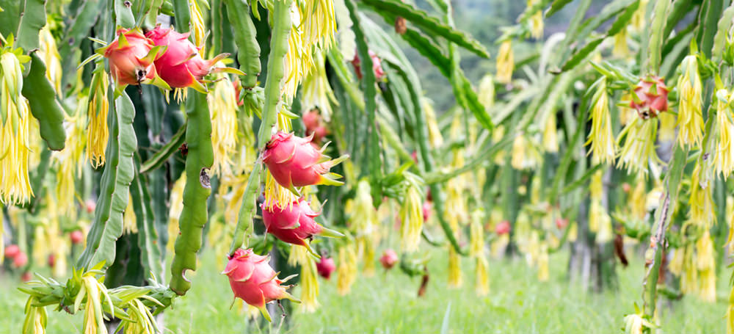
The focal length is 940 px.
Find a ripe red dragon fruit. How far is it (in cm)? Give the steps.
Position in the image: (183, 60)
Opposite edges: (145, 34), (244, 74)
Span in the image = √((244 − 145)² + (74 − 34)²) = 107 px
Real span ≈ 14.5 cm
Distance = focal length × real span / span in the image = 940 × 14.5 / 107 = 127.4 cm
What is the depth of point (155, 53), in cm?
124.4
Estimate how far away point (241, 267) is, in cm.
129.8
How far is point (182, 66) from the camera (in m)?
1.279
